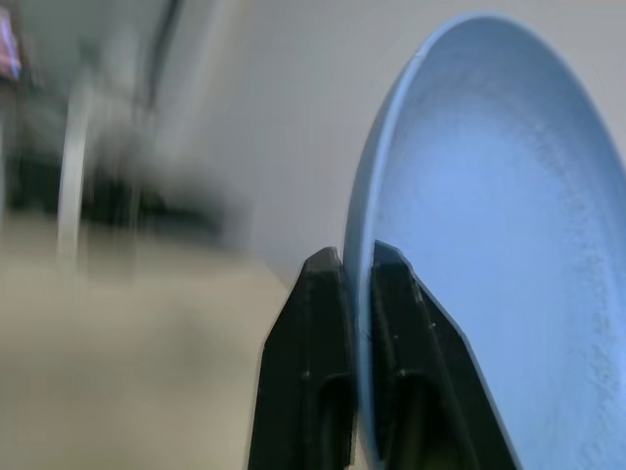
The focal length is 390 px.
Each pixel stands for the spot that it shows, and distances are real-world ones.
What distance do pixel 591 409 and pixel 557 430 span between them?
1.23 inches

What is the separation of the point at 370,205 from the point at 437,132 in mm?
66

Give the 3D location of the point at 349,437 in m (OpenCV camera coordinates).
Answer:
(0.006, 0.032, 0.060)

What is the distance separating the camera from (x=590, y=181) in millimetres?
187

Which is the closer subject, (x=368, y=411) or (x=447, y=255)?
(x=368, y=411)

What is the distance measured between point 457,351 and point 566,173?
6.27 inches

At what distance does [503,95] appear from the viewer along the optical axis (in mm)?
146

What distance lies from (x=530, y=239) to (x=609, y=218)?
67 millimetres

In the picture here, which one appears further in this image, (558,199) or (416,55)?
(558,199)

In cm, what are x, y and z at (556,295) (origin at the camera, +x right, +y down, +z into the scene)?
(10.9, 2.7, 16.9)

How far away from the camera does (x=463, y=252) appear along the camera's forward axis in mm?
132

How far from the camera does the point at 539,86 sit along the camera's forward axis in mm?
156

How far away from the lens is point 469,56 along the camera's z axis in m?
0.125

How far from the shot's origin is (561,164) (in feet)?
0.582

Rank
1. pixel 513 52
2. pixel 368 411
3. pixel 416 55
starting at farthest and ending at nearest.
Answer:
pixel 513 52 → pixel 416 55 → pixel 368 411

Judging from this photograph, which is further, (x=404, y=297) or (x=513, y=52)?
(x=513, y=52)

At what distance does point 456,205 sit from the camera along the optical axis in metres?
0.133

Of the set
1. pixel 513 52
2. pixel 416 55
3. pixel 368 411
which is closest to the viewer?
pixel 368 411

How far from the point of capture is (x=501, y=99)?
5.76 inches

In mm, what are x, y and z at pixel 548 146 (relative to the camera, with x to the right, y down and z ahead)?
(107, -39, 171)

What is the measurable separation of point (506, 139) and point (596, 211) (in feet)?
0.259

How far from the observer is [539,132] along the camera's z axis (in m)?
0.166

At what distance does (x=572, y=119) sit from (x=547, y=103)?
0.82 inches
